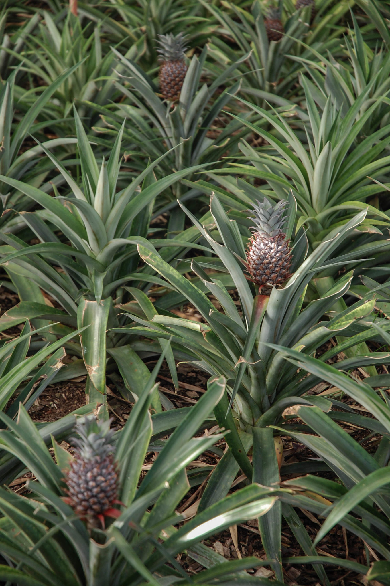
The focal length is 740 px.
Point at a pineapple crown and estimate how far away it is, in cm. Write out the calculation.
Position in the image: (94, 439)
Endpoints: (83, 459), (102, 421)
Span in pixels = √((102 - 83)² + (459 - 421)²) = 42 px
True span ≈ 7.5 cm
Distance from the camera = focal length × true span / span in pixels = 740 × 7.5 / 42 = 132.1 cm
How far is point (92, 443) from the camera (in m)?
1.300
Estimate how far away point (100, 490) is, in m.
1.305
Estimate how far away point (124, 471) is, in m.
1.374
